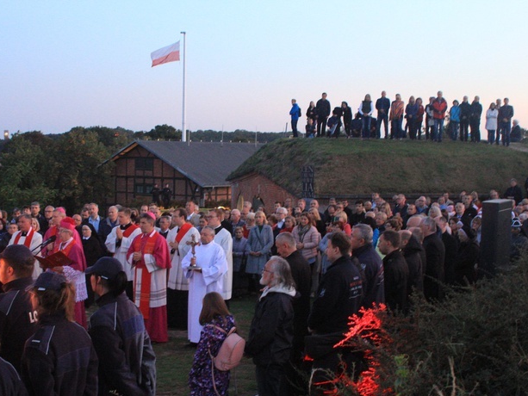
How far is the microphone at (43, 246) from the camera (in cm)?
957.8
